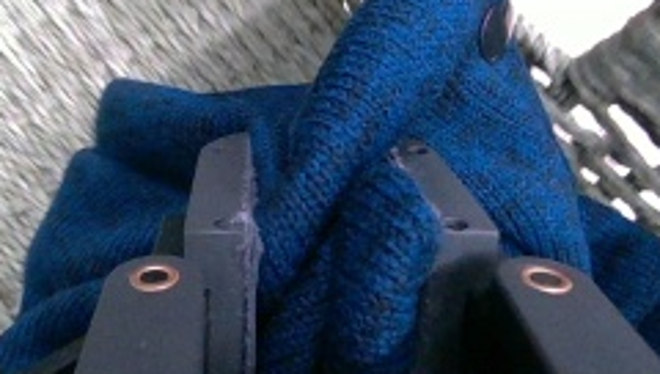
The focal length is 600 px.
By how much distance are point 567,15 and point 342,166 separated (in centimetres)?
19.2

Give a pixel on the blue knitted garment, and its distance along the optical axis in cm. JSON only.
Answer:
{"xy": [422, 78], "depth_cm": 9.4}

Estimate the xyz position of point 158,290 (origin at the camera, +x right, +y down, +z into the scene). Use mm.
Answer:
(-20, 12, 69)

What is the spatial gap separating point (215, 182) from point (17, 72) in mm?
136

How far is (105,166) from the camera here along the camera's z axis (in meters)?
0.126

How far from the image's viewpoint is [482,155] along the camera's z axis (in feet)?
0.335

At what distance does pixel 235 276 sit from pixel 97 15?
0.155 m

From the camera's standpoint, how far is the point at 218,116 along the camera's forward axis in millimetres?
116

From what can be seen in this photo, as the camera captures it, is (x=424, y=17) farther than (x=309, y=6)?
No

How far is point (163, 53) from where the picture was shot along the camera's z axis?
0.199m

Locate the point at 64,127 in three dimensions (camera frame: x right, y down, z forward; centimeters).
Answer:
(-8.7, -1.9, 18.6)

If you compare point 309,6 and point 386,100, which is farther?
point 309,6

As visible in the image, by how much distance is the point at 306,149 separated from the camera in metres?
0.087

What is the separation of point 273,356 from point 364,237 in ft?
0.069

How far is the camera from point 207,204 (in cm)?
8.3

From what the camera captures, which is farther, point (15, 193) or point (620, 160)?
point (15, 193)

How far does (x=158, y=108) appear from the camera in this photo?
4.82 inches

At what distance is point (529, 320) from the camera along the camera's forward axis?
6.8 cm
